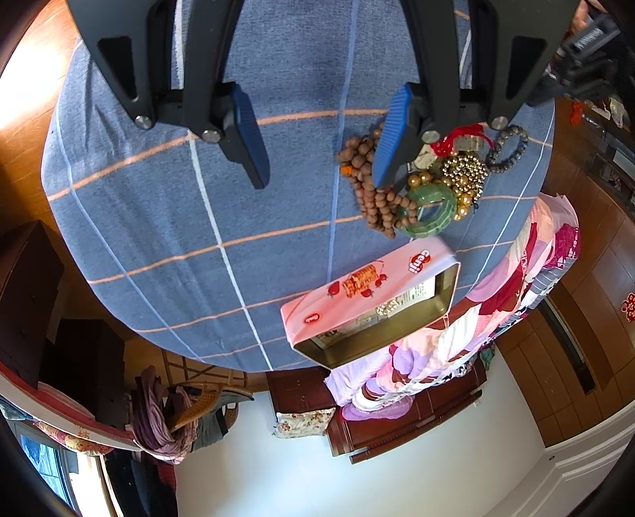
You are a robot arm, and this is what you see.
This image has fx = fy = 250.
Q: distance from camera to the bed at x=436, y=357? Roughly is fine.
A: 87cm
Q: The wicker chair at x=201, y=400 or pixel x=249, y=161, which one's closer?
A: pixel x=249, y=161
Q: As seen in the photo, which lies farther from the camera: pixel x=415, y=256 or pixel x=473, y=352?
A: pixel x=473, y=352
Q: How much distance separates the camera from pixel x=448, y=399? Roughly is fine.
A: 208cm
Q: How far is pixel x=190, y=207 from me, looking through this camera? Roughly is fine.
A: 14cm
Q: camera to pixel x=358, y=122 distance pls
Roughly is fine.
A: 14cm
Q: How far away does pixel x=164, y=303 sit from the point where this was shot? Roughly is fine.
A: 20cm
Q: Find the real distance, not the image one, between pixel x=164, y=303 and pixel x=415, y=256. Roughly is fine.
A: 25cm
